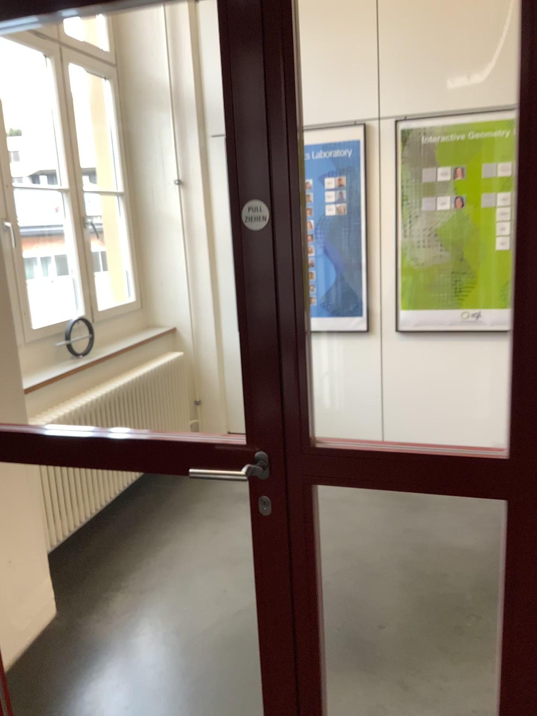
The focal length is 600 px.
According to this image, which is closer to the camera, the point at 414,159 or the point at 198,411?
the point at 414,159

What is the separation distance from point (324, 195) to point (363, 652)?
267 cm

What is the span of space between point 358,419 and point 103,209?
232 centimetres

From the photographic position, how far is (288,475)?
4.50 feet

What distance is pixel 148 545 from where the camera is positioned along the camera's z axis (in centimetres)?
307

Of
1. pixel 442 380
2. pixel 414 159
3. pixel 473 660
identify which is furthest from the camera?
pixel 442 380

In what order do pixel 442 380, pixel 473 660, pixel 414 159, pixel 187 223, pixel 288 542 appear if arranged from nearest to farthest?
pixel 288 542 < pixel 473 660 < pixel 414 159 < pixel 442 380 < pixel 187 223

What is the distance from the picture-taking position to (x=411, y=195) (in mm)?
3703

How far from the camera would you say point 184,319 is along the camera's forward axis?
14.2 ft

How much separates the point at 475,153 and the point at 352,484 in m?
2.84

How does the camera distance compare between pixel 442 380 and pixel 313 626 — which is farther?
pixel 442 380

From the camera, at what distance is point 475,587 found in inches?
102

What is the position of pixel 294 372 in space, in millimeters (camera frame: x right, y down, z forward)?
(59, 49, 1346)

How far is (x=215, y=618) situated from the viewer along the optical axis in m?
2.47

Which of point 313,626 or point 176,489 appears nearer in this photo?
point 313,626

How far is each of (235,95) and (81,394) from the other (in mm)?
2355

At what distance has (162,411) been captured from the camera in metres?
3.87

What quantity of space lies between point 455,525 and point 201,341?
7.02ft

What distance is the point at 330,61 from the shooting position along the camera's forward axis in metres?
3.65

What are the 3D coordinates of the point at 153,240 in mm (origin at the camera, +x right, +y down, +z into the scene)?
(-805, -778, 4258)

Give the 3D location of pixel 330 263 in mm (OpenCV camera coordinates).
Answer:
(412, -573, 3945)

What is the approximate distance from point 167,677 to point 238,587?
56cm

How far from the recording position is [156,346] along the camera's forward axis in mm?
4176
